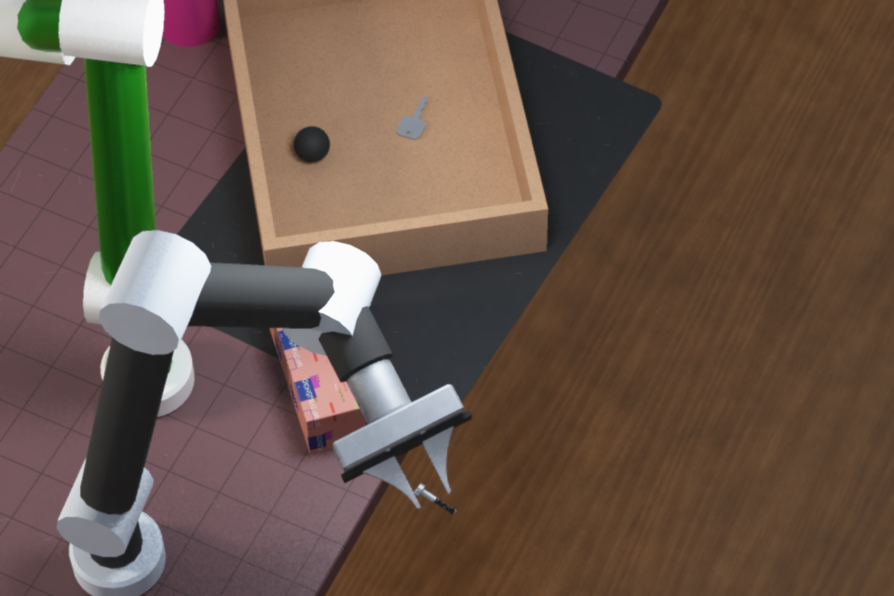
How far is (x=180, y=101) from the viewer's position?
285.3 cm

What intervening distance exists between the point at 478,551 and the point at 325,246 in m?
1.108

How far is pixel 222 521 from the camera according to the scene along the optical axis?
2542mm

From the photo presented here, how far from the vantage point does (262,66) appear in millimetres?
2877

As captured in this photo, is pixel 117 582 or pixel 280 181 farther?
pixel 280 181

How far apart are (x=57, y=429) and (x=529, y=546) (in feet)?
2.872

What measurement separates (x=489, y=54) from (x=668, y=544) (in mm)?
772

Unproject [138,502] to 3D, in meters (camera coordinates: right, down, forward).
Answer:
(-0.293, 0.194, 2.413)

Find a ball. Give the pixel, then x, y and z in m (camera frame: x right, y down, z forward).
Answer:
[311,143], at (-0.147, -0.168, 2.767)

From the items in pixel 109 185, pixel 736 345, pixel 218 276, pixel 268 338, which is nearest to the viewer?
pixel 218 276

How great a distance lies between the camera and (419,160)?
9.174 feet

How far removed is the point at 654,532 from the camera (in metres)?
3.305

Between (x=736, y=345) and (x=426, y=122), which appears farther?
(x=736, y=345)

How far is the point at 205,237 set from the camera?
108.04 inches

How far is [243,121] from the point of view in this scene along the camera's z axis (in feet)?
8.986

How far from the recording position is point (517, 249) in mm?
2715

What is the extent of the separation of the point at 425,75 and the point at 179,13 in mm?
284

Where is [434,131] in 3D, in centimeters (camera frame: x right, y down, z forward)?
(-1.4, -18.4, 281.9)
